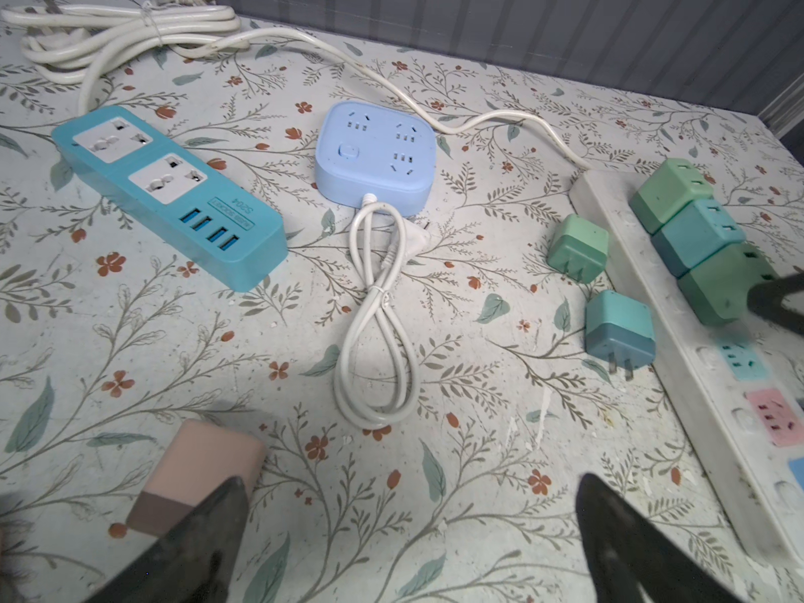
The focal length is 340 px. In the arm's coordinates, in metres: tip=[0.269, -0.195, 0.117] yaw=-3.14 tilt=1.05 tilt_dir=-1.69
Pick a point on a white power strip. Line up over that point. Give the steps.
White power strip: pixel (797, 511)
Where the gripper would land: (368, 516)
Error right in the picture ≈ 0.250 m
Error up in the picture ≈ 0.001 m
Picture right, in the arm's axes = (cos(yaw), sin(yaw)) = (cos(-3.14), sin(-3.14)) = (-1.000, -0.002)
Picture up, in the arm's axes = (-sin(yaw), cos(yaw)) = (0.002, -1.000)
Move = error right × picture right + error up × picture up = 0.250 × (-1.000, -0.002) + 0.001 × (0.002, -1.000) = (-0.250, -0.002) m
Goal = tip + move = (0.269, -0.195) + (-0.250, -0.002) = (0.019, -0.197) m
Distance to move = √((-0.250)² + (-0.002)²) = 0.250 m
Already lined up (within 0.02 m)? 0.250 ≥ 0.02, so no
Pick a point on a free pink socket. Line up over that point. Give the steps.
Free pink socket: pixel (787, 432)
Where the gripper would land: (368, 516)
Error right in the picture ≈ 0.274 m
Error up in the picture ≈ 0.044 m
Picture right, in the arm's axes = (cos(yaw), sin(yaw)) = (cos(-3.14), sin(-3.14)) = (-1.000, -0.002)
Picture up, in the arm's axes = (-sin(yaw), cos(yaw)) = (0.002, -1.000)
Move = error right × picture right + error up × picture up = 0.274 × (-1.000, -0.002) + 0.044 × (0.002, -1.000) = (-0.274, -0.045) m
Goal = tip + move = (0.269, -0.195) + (-0.274, -0.045) = (-0.005, -0.240) m
Distance to move = √((-0.274)² + (-0.045)²) = 0.278 m
Already lined up (within 0.02 m)? 0.278 ≥ 0.02, so no
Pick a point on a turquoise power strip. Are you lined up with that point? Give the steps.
Turquoise power strip: pixel (224, 229)
Where the gripper would land: (368, 516)
Error right in the picture ≈ -0.104 m
Error up in the picture ≈ 0.146 m
Picture right, in the arm's axes = (cos(yaw), sin(yaw)) = (cos(-3.14), sin(-3.14)) = (-1.000, -0.002)
Picture up, in the arm's axes = (-sin(yaw), cos(yaw)) = (0.002, -1.000)
Move = error right × picture right + error up × picture up = -0.104 × (-1.000, -0.002) + 0.146 × (0.002, -1.000) = (0.104, -0.146) m
Goal = tip + move = (0.269, -0.195) + (0.104, -0.146) = (0.373, -0.341) m
Distance to move = √(0.104² + (-0.146)²) = 0.179 m
Lined up (within 0.02 m)? 0.179 ≥ 0.02, so no
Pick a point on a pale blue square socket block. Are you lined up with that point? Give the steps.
Pale blue square socket block: pixel (703, 229)
Where the gripper would land: (368, 516)
Error right in the picture ≈ 0.233 m
Error up in the picture ≈ 0.170 m
Picture right, in the arm's axes = (cos(yaw), sin(yaw)) = (cos(-3.14), sin(-3.14)) = (-1.000, -0.002)
Picture up, in the arm's axes = (-sin(yaw), cos(yaw)) = (0.002, -1.000)
Move = error right × picture right + error up × picture up = 0.233 × (-1.000, -0.002) + 0.170 × (0.002, -1.000) = (-0.233, -0.170) m
Goal = tip + move = (0.269, -0.195) + (-0.233, -0.170) = (0.036, -0.365) m
Distance to move = √((-0.233)² + (-0.170)²) = 0.288 m
Lined up (within 0.02 m)? 0.288 ≥ 0.02, so no
